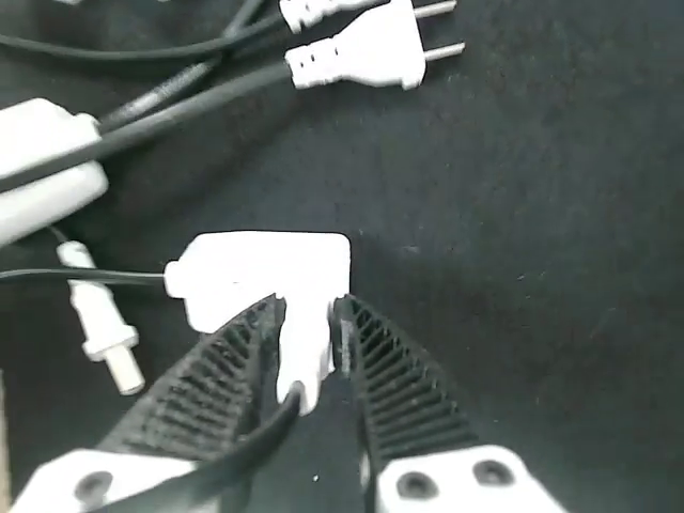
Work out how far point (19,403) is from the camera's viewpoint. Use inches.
6.7 inches
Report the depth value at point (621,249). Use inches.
6.1 inches
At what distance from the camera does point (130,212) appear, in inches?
6.3 inches
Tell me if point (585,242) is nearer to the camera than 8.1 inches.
Yes
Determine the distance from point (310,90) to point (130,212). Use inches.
2.8 inches
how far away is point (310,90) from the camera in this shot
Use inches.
6.0 inches
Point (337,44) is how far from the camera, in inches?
5.4 inches
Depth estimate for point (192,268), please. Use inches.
5.3 inches
